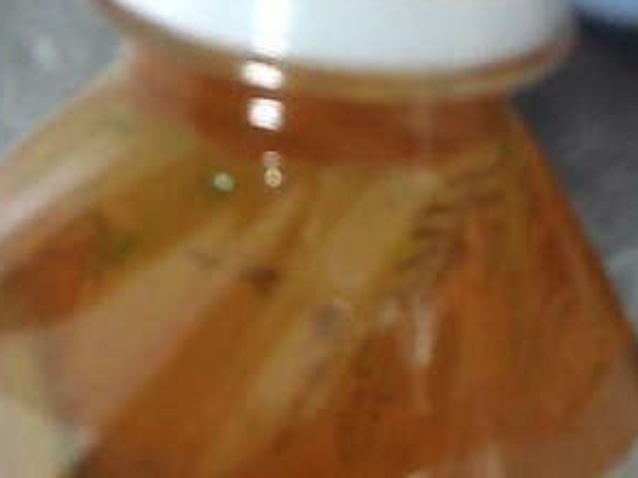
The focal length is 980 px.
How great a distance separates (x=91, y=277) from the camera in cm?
25.0

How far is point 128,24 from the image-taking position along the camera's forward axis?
0.301 meters

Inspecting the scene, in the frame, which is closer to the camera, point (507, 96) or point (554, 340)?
point (554, 340)

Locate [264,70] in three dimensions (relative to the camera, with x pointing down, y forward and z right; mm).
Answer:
(-46, 277, -15)

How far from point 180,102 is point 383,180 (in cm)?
6.3

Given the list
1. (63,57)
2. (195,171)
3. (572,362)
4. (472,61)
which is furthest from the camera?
(63,57)

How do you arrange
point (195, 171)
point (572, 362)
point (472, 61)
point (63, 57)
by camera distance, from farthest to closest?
1. point (63, 57)
2. point (195, 171)
3. point (472, 61)
4. point (572, 362)

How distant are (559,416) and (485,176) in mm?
60

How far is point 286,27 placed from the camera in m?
0.275

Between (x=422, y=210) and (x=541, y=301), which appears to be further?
(x=422, y=210)

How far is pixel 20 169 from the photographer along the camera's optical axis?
307 mm

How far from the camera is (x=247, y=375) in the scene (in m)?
0.238

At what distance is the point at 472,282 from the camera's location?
0.774 feet

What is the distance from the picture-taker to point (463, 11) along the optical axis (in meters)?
0.241

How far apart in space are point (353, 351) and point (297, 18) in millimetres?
94

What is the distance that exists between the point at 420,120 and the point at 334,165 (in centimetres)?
2.6

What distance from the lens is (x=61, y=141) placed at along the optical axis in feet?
0.979

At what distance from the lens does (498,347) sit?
0.747 feet

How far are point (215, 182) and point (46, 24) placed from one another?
211 mm

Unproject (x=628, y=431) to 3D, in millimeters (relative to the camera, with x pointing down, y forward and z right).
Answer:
(46, 240, 74)

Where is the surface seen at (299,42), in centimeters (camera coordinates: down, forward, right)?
(-5.3, 27.5, -0.6)

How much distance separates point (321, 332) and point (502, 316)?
4.4 centimetres

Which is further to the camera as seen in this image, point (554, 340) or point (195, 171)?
point (195, 171)
